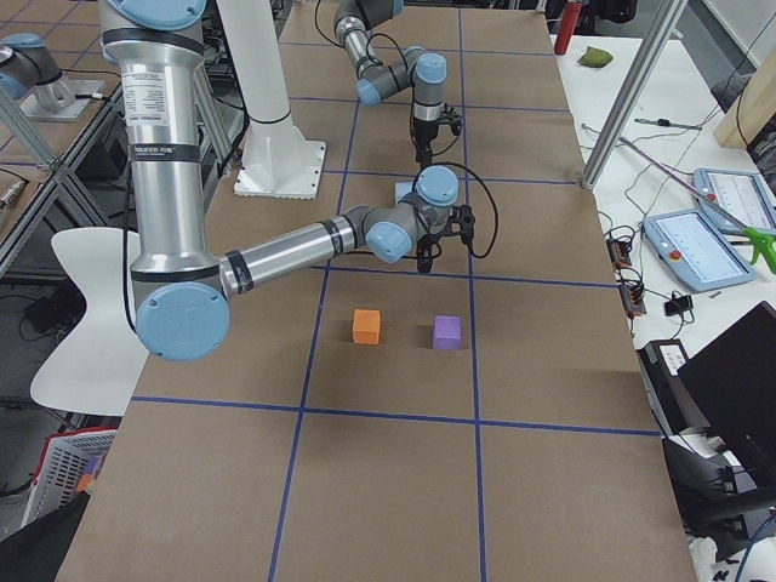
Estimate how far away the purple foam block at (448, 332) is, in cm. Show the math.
Edge pixels: (448, 314), (448, 349)
Real span ~ 8.6 cm
Span in pixels = 349 - 314 = 35 px
Focal length ~ 450 px
Depth = focal length * real span / span in pixels = 450 * 8.6 / 35 = 110.6 cm
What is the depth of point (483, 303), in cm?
118.5
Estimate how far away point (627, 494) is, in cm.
91.7
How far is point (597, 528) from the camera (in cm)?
88.3
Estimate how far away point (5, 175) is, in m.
1.492
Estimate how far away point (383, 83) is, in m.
1.214
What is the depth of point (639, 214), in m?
1.502
